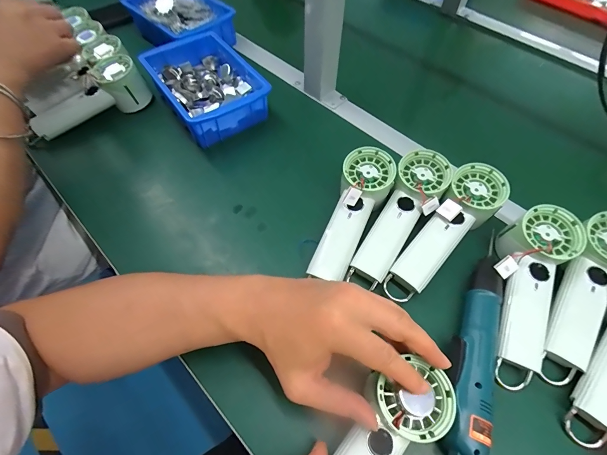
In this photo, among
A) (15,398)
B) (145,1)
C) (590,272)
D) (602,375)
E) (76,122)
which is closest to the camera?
(15,398)

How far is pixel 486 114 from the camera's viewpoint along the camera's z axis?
1.146m

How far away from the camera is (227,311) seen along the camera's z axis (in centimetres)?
26.6

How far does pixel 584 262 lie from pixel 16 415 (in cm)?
55.6

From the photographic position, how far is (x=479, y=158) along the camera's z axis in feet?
4.087

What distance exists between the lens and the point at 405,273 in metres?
0.349

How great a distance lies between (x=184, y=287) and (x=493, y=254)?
0.343m

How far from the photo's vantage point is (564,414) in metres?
0.296

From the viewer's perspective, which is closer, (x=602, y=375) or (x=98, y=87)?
(x=602, y=375)

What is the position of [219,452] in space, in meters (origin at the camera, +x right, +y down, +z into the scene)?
(-0.116, 0.311, 0.429)

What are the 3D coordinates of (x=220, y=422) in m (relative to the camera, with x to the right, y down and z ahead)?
(-0.175, 0.413, 0.656)

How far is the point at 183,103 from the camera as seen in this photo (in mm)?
456

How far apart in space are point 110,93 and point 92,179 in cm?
13.5

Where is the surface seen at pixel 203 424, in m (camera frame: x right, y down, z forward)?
(-0.206, 0.407, 0.643)

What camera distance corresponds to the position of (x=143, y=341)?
280 millimetres

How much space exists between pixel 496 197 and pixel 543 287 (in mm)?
108

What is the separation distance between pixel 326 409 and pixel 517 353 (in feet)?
0.675

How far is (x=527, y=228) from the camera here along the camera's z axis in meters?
0.346

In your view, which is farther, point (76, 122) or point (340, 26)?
point (76, 122)

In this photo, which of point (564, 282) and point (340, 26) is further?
point (340, 26)

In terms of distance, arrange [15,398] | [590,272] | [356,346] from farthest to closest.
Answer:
[590,272], [15,398], [356,346]

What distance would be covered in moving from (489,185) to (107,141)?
1.787ft

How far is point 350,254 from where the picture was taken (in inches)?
14.08
